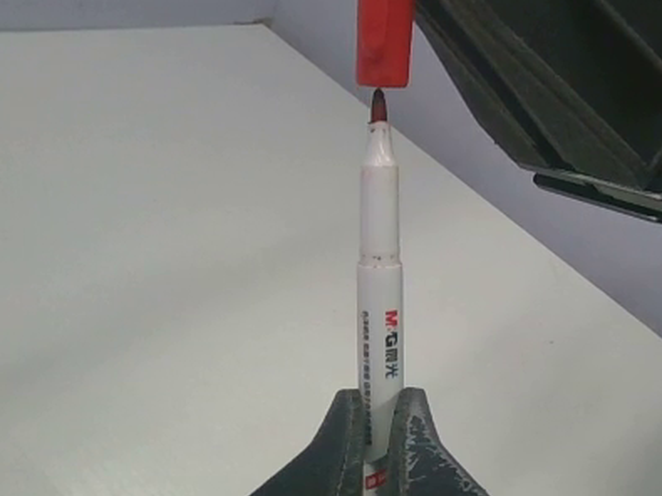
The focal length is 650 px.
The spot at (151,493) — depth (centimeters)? 34.1 centimeters
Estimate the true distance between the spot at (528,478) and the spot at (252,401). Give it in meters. 0.195 meters
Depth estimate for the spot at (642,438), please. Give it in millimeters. 497 millimeters
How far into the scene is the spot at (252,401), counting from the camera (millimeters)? 407 millimeters
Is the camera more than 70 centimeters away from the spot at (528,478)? no
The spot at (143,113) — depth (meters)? 0.619 meters
